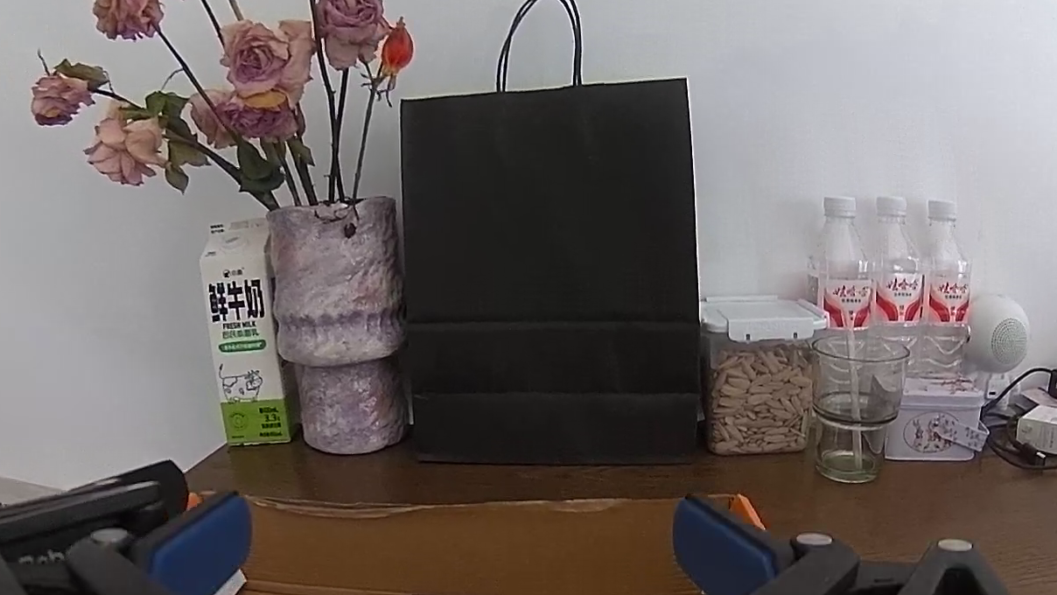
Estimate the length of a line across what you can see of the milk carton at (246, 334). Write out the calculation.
Actual size ≈ 23.3 cm
Edge pixels: (228, 224), (264, 443)
Size in pixels = √((264 − 228)² + (443 − 224)²) = 222 px
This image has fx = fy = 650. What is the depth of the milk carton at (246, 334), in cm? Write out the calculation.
Distance = focal length × actual size ÷ size in pixels = 650 × 23.3 ÷ 222 = 68.2 cm
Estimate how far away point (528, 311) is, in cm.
55.3
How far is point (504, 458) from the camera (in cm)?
58.2
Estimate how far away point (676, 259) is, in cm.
50.6
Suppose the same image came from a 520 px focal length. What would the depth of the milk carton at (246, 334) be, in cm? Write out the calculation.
Distance = focal length × actual size ÷ size in pixels = 520 × 23.3 ÷ 222 = 54.6 cm
